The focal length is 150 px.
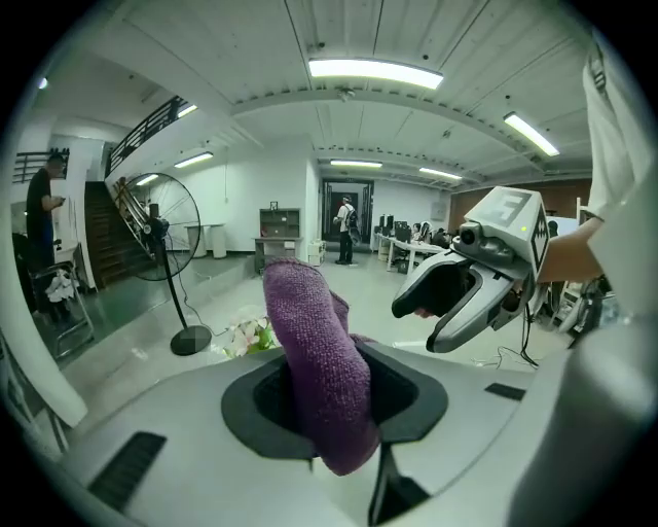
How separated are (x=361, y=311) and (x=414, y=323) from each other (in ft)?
2.260

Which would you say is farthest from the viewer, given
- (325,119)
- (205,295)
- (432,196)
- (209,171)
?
(432,196)

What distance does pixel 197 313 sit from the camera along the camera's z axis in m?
1.550

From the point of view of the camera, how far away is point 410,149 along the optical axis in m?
2.908

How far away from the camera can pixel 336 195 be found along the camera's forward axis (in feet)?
17.124

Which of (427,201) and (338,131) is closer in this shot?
(338,131)

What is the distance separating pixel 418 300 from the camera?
0.185m

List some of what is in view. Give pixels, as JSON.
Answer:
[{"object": "purple cloth", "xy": [319, 370]}, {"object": "standing fan", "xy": [166, 242]}]

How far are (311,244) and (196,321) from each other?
8.684ft

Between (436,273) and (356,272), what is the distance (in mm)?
3265

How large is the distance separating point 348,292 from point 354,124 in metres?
3.015

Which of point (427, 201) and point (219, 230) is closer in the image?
point (219, 230)

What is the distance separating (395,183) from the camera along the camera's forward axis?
4.679 m

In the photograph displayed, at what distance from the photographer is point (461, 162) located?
2.810m

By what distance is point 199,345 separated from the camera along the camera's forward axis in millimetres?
1054

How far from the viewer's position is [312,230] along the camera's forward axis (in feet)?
12.587

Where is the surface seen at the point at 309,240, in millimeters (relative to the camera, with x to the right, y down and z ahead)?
(-513, -583, 3651)

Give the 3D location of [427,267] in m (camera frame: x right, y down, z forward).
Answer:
(0.125, 0.003, 0.185)
